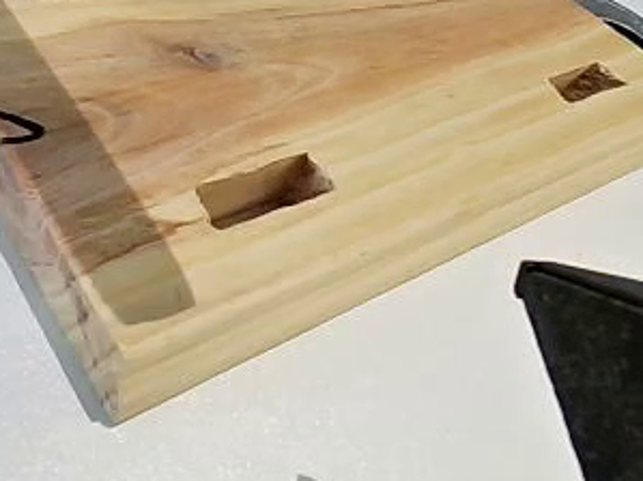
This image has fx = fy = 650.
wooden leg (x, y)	Not in frame.
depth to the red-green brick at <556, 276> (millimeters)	Not in view.
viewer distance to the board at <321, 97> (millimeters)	174
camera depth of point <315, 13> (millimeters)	199
